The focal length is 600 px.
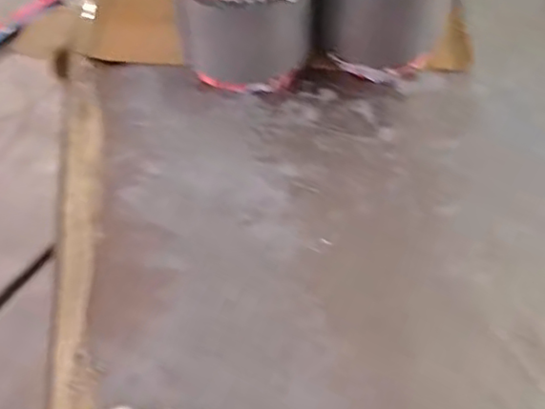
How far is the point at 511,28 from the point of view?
2.510ft

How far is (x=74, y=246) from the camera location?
1.874 ft

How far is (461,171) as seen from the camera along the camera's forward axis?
24.29 inches

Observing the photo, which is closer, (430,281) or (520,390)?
(520,390)

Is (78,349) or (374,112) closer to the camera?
(78,349)

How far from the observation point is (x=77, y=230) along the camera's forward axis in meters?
0.585

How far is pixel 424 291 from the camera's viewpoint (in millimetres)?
548

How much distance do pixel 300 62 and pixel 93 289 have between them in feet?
1.130

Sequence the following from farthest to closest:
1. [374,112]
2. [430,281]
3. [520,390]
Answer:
[374,112] → [430,281] → [520,390]

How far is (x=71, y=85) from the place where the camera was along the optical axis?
701mm

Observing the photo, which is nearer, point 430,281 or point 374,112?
point 430,281

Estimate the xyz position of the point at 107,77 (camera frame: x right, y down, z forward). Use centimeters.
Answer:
(-18.9, -14.7, 70.6)

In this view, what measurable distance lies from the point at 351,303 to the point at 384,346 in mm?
47

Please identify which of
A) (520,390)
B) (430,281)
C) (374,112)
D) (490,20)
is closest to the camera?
(520,390)

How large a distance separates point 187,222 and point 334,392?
0.212 metres

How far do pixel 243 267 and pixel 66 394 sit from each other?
0.173 metres

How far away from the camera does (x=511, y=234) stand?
0.576m

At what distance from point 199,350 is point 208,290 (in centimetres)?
5.4

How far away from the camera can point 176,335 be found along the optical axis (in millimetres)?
528

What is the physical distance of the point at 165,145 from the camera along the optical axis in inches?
25.74

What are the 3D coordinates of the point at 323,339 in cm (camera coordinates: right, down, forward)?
(4.4, 11.6, 52.5)

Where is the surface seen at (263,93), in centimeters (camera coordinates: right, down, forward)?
(-1.0, -13.0, 70.3)

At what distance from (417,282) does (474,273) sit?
5.6 cm
